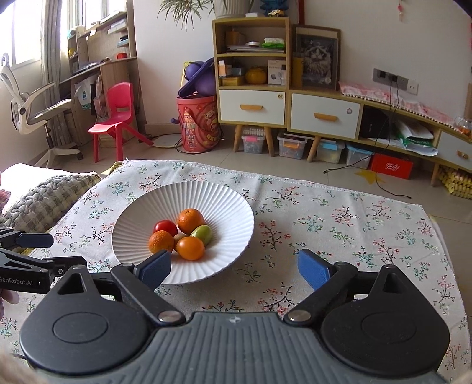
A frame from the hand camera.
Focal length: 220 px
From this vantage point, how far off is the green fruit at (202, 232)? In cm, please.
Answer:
30.1 cm.
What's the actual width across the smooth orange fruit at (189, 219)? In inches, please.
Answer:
1.5 in.
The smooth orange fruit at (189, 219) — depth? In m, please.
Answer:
0.313 m.
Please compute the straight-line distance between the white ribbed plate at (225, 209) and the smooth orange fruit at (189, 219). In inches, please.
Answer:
2.5 in.
